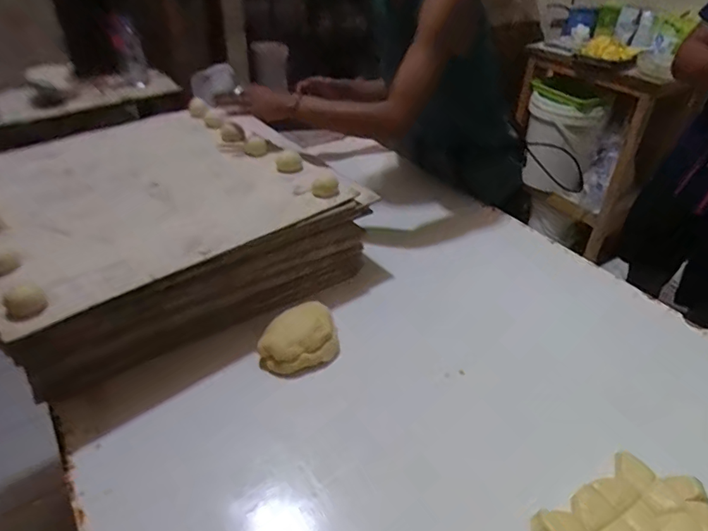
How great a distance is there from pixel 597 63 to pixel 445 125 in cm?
92.2

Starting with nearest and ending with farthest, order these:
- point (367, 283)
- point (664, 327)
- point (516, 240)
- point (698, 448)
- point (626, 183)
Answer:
1. point (698, 448)
2. point (664, 327)
3. point (367, 283)
4. point (516, 240)
5. point (626, 183)

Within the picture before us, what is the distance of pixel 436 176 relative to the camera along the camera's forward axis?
67.48 inches

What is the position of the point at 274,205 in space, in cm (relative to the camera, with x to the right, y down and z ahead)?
(-14.9, -11.4, 94.4)

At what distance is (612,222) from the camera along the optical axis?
2240mm

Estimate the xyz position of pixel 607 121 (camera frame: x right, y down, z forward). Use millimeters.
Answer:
(1097, -624, 2167)

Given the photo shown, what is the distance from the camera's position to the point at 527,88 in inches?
93.76

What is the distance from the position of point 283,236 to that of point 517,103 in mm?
1968

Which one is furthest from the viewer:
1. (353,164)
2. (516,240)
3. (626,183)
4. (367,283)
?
(626,183)

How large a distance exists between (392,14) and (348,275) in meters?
0.761

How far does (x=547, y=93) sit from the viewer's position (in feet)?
7.596

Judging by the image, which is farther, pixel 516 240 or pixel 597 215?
pixel 597 215

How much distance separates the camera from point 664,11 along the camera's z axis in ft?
6.932

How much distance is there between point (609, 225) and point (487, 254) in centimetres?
139.2

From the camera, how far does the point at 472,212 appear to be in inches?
49.41

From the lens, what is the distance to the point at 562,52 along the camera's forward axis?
210.5 cm

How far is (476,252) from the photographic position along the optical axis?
1.159m

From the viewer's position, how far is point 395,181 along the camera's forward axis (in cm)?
171.7

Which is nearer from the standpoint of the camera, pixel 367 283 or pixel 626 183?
pixel 367 283

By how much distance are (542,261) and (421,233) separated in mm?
274

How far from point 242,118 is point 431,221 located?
1.672ft

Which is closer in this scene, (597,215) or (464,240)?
(464,240)

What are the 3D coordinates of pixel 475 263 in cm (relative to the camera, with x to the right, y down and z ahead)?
(27.8, -0.5, 114.5)
